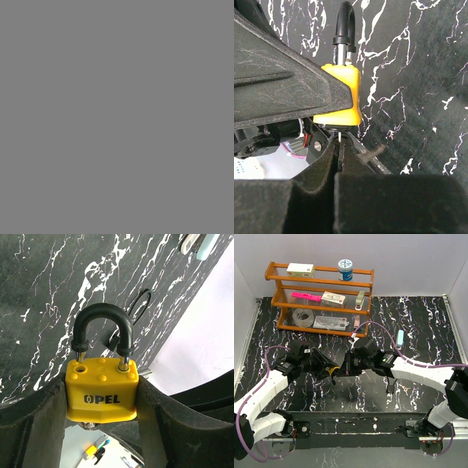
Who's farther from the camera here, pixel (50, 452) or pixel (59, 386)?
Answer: Pixel (59, 386) is the farther one.
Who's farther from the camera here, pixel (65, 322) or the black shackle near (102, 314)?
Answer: Pixel (65, 322) is the farther one.
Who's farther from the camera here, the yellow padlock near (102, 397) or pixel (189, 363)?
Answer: Pixel (189, 363) is the farther one.
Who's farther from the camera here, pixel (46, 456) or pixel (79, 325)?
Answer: Pixel (79, 325) is the farther one.
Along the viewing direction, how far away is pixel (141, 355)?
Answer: Looks like 63.0 centimeters.
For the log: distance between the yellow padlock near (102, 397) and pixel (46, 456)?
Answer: Approximately 4.8 centimeters.
